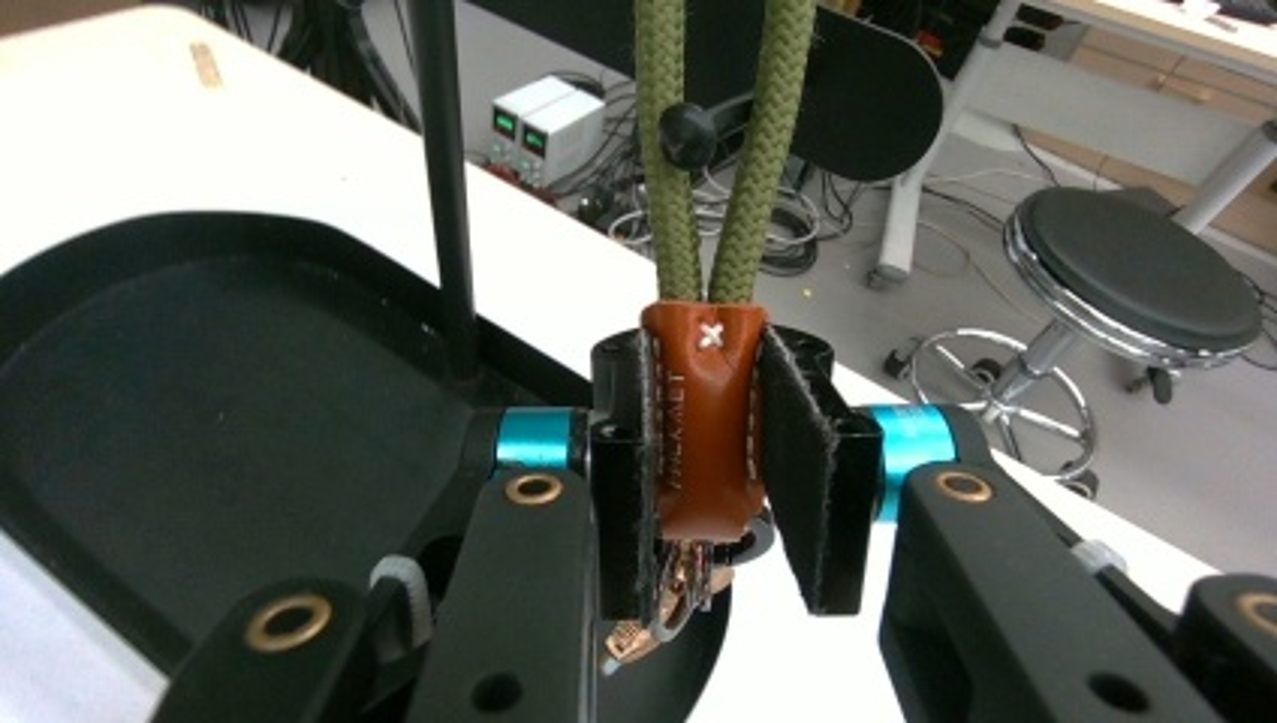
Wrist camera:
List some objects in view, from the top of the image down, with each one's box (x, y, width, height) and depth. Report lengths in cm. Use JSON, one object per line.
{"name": "white power supply", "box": [491, 75, 84, 94], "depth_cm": 133.1}
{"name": "white power supply", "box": [515, 90, 90, 97], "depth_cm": 135.9}
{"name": "black round stool", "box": [895, 187, 367, 295], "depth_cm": 82.8}
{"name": "black tray", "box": [0, 214, 726, 506], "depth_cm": 25.0}

